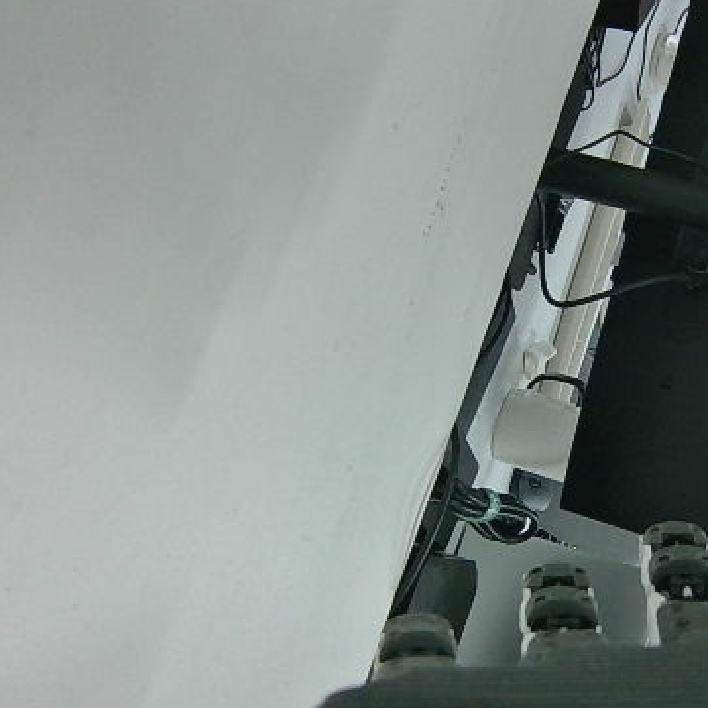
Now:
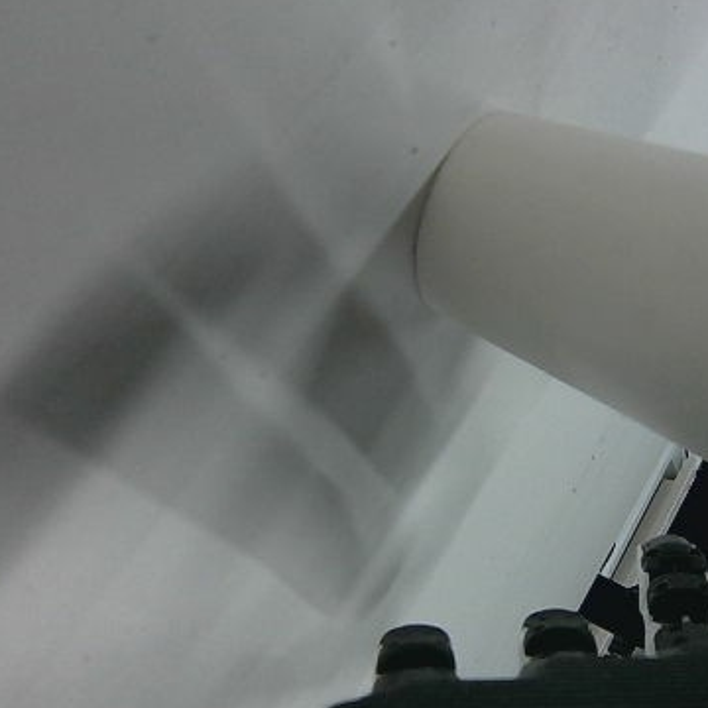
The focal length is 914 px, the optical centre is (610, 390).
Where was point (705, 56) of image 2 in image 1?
out of view
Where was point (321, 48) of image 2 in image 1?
out of view
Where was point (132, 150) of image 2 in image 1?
out of view
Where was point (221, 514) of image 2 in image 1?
out of view
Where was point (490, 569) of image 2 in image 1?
[456, 13]
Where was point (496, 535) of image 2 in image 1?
out of view
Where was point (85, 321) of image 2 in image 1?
out of view
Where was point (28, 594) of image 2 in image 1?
out of view
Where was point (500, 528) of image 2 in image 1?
out of view
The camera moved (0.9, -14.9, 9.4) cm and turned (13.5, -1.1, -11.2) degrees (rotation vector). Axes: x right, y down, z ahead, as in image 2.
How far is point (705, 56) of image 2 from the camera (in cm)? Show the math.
Same point in image 1: out of view, so can't triangulate
Depth by eye: about 33.3 cm
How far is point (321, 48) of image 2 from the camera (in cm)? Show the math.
Same point in image 1: out of view, so can't triangulate
Depth by eye: about 15.5 cm
